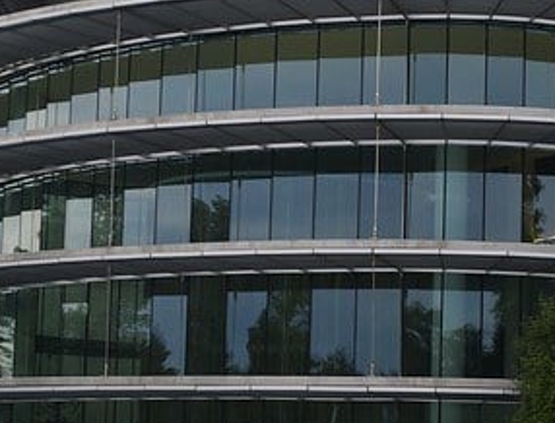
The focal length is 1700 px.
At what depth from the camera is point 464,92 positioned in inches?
1616

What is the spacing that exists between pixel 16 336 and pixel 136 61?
812 centimetres

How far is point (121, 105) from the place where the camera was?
44.4m

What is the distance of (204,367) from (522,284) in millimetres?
8100

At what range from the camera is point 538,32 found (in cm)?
4173

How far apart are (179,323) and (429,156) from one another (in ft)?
25.0

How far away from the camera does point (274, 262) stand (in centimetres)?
4095

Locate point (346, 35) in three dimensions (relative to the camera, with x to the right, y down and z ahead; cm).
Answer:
(170, -433, 4211)

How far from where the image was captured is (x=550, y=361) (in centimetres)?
3606

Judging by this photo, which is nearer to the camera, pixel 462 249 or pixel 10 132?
pixel 462 249

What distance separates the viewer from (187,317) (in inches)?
1688

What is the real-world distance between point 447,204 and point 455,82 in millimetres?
3000

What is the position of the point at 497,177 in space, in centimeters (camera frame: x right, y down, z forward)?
(533, -83, 4099)

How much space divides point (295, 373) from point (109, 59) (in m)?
10.2

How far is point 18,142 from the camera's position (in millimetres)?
42858

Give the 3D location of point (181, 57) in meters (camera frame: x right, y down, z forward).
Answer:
(-2.44, -3.93, 43.81)

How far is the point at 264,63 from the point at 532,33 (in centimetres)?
670

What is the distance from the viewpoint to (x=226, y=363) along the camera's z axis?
41904mm

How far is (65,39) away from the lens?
4424cm

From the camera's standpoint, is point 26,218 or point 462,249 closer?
point 462,249
